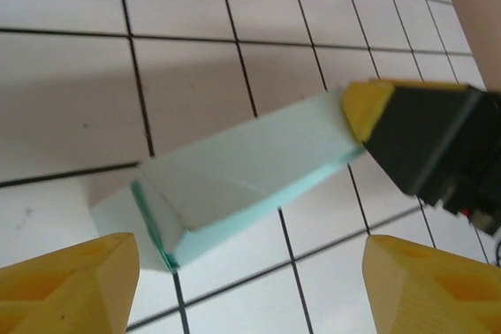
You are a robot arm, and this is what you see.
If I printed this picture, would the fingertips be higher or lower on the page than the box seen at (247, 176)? The fingertips are lower in the picture.
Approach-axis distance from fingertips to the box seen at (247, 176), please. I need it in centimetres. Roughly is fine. 6 cm ahead.
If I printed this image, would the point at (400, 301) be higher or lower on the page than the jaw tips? In the image, the point at (400, 301) appears lower than the jaw tips.
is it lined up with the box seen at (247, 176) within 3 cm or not yes
